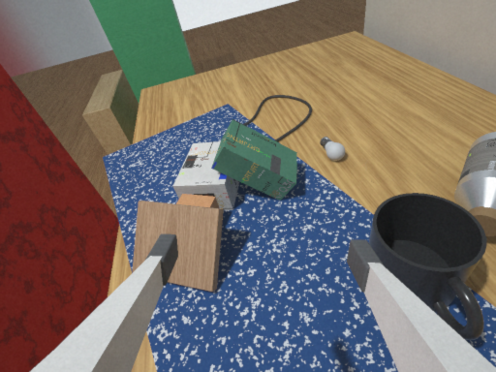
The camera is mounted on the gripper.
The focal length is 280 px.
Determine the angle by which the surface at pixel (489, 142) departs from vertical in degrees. 58 deg.
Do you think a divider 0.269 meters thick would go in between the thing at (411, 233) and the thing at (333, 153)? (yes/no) No.
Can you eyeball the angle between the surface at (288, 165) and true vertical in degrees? 52 deg.
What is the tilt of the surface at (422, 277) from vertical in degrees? 0 deg.
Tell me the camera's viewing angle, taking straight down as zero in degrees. 48 deg.
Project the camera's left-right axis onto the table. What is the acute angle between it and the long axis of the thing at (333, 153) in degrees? 71 deg.
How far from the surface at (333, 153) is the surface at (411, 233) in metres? 0.165 meters.
